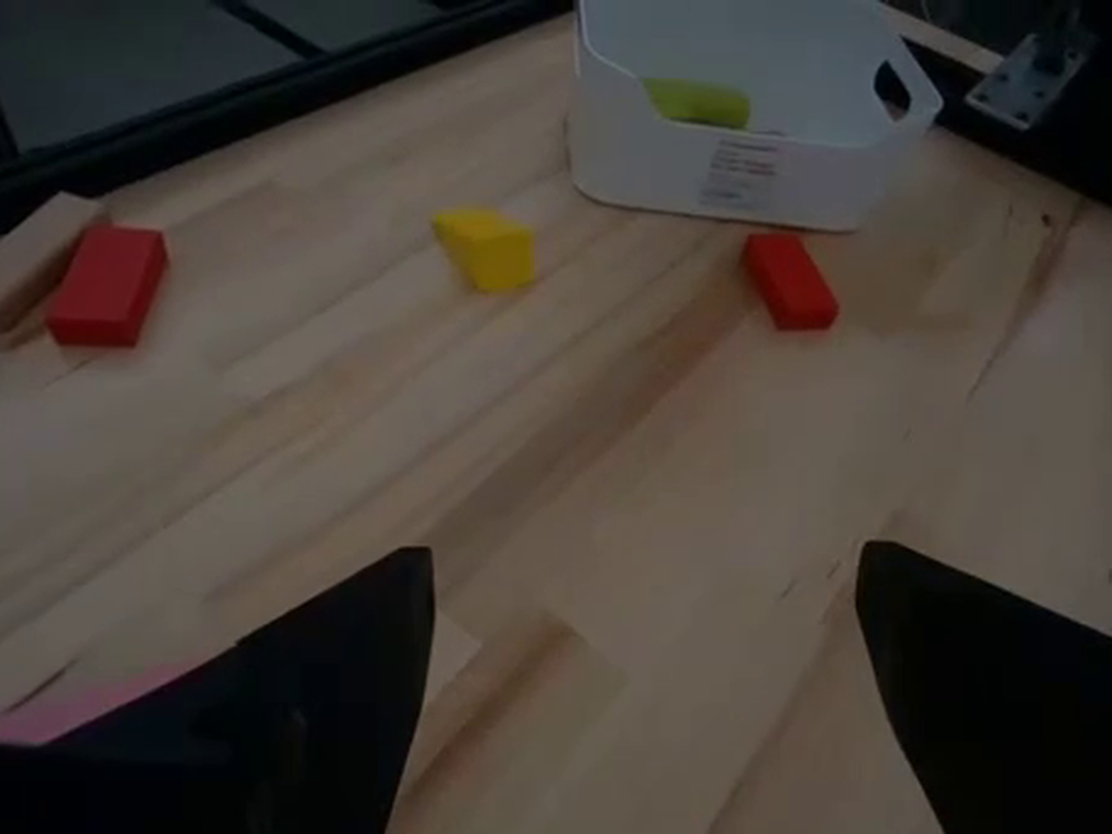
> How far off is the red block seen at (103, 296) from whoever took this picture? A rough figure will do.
0.32 metres from the camera.
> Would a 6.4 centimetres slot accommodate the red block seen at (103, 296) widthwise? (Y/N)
Y
